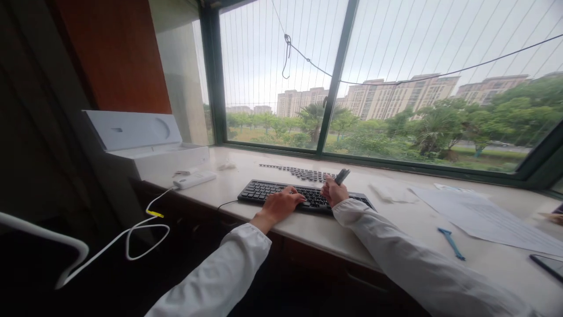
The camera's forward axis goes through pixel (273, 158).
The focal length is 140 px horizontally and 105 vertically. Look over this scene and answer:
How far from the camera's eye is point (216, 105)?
3.857ft

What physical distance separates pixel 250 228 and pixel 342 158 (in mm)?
856

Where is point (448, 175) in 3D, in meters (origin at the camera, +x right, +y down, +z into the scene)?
(0.959, 0.125, 0.745)

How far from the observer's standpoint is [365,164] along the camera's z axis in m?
0.900

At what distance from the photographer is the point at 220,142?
128.8 cm

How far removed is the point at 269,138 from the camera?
652.5 cm

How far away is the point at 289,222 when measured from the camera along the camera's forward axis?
358 millimetres

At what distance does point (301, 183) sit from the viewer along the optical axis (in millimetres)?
602

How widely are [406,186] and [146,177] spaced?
1.144 meters

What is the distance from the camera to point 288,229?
334mm

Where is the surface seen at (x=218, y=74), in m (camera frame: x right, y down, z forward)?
(-0.438, -0.861, 1.061)

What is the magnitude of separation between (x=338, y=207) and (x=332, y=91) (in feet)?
2.771

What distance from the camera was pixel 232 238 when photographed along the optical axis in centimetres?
27.8

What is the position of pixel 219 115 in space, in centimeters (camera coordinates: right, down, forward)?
(-48.6, -49.3, 120.8)

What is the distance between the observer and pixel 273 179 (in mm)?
629

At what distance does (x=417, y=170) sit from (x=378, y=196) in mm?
512

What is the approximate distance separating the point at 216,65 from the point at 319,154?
1.168 meters

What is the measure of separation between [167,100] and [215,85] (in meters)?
0.493
